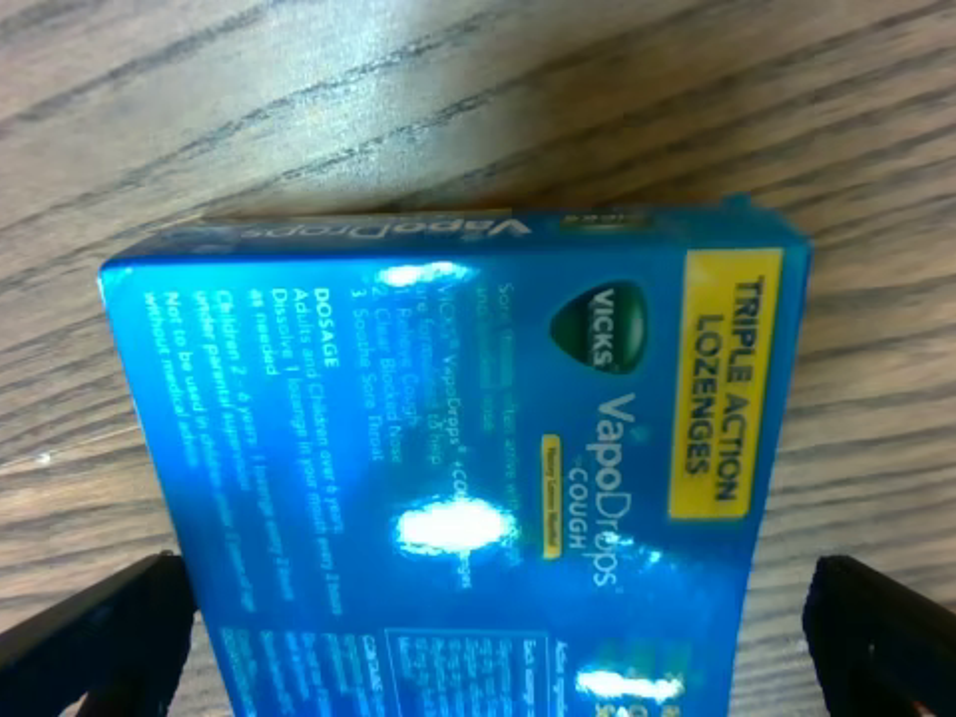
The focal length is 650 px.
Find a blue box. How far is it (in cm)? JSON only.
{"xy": [459, 397], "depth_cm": 7.8}
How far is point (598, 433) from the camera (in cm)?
7.9
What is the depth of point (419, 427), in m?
0.08
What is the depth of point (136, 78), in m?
0.09
